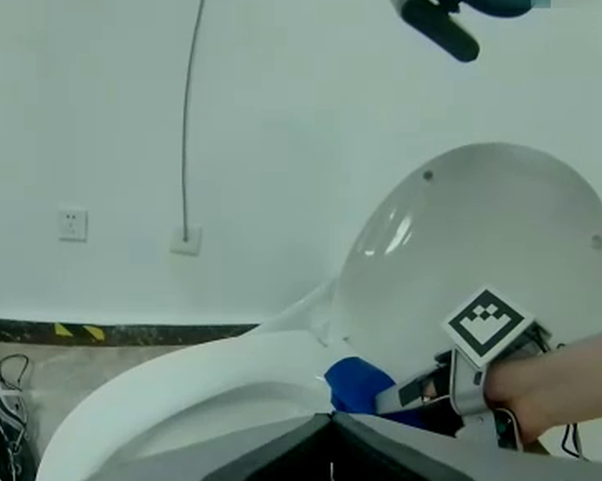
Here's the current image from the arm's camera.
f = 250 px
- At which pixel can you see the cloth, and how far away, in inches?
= (356, 385), 10.6 inches
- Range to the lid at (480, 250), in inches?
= 11.9
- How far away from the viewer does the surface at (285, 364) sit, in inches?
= 12.2
